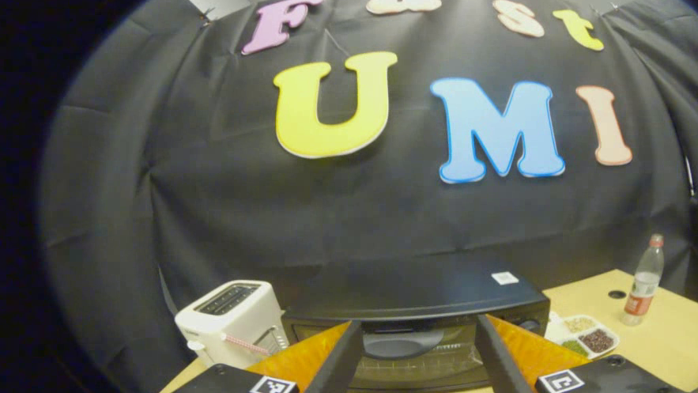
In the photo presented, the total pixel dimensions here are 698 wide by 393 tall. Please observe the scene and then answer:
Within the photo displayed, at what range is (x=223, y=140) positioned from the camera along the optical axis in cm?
66.8

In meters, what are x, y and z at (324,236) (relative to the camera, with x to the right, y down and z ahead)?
(-0.063, 0.111, 0.617)

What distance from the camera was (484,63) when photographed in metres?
0.565

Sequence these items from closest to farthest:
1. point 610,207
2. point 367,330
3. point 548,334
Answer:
point 367,330 < point 548,334 < point 610,207

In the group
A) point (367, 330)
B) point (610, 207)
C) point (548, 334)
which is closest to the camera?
point (367, 330)

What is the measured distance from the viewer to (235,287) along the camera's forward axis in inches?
18.86

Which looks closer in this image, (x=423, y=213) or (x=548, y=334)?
(x=548, y=334)

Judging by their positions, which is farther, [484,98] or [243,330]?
[484,98]

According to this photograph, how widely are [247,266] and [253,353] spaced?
34.6cm

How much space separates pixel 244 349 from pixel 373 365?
0.229m

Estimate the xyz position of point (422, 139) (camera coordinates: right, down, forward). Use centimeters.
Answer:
(17.4, -16.0, 58.3)

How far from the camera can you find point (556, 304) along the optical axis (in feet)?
1.340

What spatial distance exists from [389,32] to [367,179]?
532mm

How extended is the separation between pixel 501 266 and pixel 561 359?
343mm

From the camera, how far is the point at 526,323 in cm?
21.8

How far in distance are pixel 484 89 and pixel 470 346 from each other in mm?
678

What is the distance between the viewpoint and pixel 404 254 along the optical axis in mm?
579

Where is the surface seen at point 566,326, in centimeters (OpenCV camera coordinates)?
(42.5, 30.8, 30.4)

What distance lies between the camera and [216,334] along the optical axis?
0.303 meters

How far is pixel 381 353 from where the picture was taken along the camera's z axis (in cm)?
24.5

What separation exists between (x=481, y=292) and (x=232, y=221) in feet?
2.108

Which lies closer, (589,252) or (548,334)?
(548,334)

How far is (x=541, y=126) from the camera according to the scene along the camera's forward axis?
1.703 ft
